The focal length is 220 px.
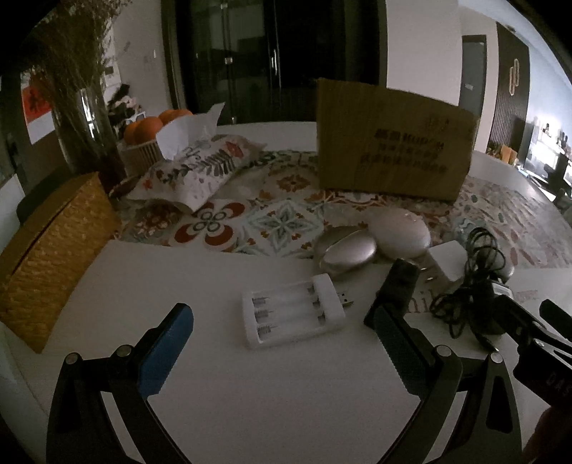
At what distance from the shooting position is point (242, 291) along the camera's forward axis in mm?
186

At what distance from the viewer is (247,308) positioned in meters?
0.159

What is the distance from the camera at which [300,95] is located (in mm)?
1320

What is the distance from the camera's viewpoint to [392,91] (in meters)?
0.181

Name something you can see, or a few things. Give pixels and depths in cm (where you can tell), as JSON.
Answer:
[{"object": "woven yellow box", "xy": [47, 257]}, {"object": "white plug block", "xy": [449, 261], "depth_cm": 16.5}, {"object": "cardboard box", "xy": [390, 146], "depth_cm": 23.1}, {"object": "white battery charger", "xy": [295, 311], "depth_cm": 16.6}, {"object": "patterned mat", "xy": [286, 218], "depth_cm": 25.7}, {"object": "tangled black cable", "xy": [468, 289]}]

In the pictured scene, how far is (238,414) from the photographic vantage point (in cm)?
11.1

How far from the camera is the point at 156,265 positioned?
211mm

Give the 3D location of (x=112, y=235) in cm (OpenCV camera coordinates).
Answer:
(-25.7, -1.0, 25.6)

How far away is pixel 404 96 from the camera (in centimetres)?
18.1

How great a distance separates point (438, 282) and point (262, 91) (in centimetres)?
162.5

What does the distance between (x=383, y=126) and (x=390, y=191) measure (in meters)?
0.096

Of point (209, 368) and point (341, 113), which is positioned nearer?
point (209, 368)

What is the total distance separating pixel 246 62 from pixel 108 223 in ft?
5.046

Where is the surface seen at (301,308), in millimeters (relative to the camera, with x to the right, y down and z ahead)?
(14, 52, 168)

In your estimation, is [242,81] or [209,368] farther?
[242,81]

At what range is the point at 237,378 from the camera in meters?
0.131

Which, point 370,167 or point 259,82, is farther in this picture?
point 259,82

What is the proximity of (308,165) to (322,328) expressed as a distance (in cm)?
29.2
